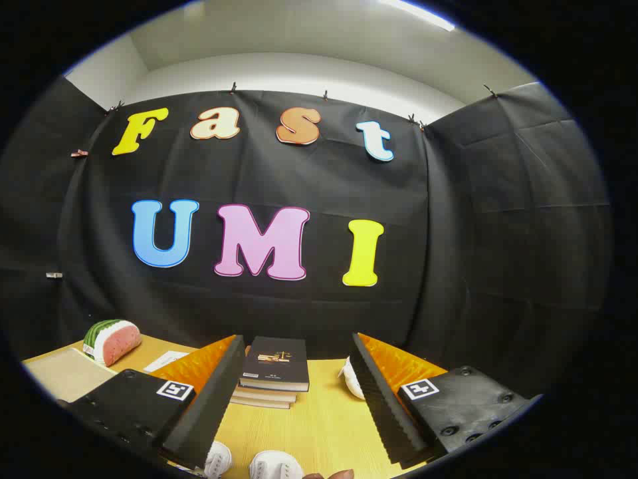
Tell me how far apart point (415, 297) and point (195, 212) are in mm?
1089

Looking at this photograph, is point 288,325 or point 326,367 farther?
point 288,325

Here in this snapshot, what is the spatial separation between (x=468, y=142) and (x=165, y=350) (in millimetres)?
1731

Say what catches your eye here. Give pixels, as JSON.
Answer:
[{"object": "wooden table", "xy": [321, 425]}, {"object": "watermelon slice toy", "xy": [111, 340]}, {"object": "white card", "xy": [166, 360]}]

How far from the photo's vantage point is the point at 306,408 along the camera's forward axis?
1.238ft

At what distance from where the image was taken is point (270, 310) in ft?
2.62

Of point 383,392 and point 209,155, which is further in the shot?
point 209,155

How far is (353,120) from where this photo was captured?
98.3cm

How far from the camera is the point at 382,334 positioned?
2.947 feet

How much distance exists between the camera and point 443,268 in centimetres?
91.3

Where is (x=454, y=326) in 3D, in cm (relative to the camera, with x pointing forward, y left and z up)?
(77.0, -62.3, -43.4)

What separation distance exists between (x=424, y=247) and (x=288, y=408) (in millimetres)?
959

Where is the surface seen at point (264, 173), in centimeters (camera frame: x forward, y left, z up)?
(84.8, 22.0, 31.4)

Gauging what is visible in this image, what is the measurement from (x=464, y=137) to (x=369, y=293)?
1072mm

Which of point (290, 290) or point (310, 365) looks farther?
point (290, 290)

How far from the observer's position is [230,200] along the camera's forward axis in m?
0.81

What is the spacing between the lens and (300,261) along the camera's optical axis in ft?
2.77

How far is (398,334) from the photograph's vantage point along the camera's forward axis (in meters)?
0.92
